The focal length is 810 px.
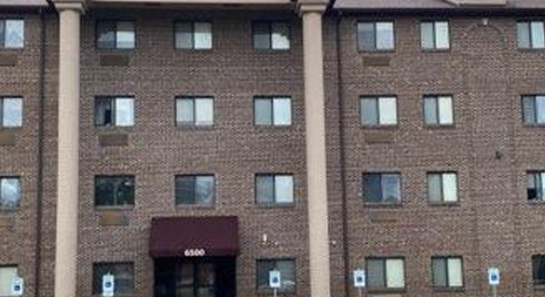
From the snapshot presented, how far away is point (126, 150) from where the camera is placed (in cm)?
2964

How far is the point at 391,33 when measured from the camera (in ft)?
102

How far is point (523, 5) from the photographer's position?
1258 inches

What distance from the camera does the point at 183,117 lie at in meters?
30.1

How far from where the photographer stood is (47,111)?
96.2 ft

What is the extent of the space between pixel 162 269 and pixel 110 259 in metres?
1.96

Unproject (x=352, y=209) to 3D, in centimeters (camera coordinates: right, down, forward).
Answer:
(293, 226, 2983)

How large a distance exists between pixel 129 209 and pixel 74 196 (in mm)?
2377

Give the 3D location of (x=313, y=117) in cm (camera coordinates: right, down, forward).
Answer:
(146, -110, 2897)

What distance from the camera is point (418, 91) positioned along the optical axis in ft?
101

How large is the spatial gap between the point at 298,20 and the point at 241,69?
2902mm

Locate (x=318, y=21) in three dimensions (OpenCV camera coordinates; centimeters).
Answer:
(165, -462, 2947)

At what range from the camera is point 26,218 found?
94.2 feet

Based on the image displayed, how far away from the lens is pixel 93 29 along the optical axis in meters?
30.1

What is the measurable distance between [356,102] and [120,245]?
10.2m

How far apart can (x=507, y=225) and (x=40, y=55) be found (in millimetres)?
18368

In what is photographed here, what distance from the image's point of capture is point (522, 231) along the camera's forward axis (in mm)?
30203

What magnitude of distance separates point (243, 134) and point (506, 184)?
994 centimetres
